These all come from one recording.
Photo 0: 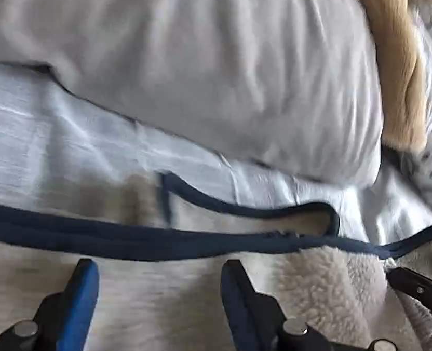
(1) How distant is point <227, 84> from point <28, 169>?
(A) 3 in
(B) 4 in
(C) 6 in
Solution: C
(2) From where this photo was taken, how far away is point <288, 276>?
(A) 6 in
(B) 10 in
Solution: A
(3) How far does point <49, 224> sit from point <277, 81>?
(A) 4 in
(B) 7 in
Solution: B
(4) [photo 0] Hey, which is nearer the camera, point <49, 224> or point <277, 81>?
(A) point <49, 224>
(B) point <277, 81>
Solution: A
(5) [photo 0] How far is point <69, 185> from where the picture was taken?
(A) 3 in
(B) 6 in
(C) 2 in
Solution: B
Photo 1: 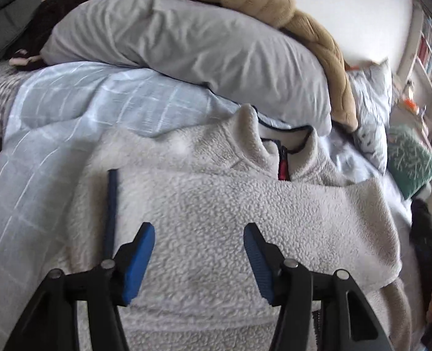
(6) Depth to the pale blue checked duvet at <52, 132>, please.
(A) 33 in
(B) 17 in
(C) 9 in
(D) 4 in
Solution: C
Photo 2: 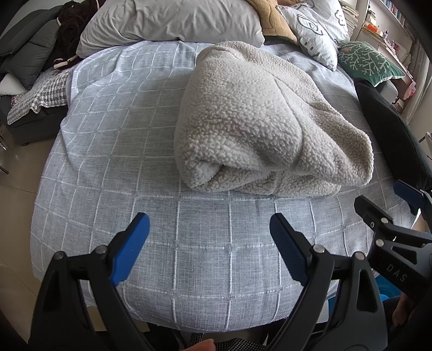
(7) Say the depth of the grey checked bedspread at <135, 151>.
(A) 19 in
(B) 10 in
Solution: B
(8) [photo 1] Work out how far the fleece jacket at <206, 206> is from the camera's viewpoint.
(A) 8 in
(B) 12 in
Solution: A
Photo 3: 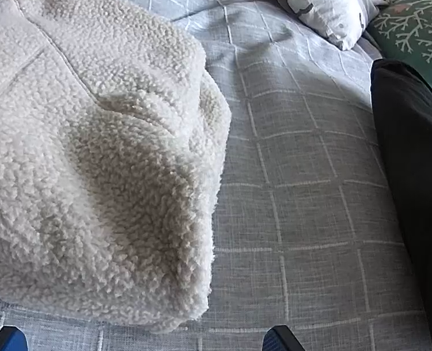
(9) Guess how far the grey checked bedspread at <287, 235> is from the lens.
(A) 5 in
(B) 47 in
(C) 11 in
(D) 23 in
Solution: C
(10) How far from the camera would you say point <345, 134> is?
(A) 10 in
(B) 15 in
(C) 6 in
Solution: B
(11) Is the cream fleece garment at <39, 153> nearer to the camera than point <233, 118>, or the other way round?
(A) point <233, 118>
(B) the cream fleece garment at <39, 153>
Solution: B
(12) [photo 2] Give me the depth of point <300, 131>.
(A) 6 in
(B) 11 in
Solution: A
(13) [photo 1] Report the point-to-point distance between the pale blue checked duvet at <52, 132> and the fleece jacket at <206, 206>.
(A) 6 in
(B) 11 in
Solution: B
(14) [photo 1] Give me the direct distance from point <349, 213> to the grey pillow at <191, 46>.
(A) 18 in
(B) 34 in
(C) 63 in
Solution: A
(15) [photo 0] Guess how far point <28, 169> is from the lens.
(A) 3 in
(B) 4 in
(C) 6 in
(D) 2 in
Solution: C
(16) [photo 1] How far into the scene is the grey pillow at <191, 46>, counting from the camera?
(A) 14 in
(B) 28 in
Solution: A
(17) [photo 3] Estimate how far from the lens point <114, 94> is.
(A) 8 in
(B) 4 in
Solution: A
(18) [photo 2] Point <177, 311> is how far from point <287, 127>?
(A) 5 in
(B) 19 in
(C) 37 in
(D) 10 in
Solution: D
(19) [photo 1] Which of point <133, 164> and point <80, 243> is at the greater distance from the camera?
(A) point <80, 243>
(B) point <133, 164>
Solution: B
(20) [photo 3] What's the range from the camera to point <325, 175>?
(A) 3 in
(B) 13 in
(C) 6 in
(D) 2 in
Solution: B
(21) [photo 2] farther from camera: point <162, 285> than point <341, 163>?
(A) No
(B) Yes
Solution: B
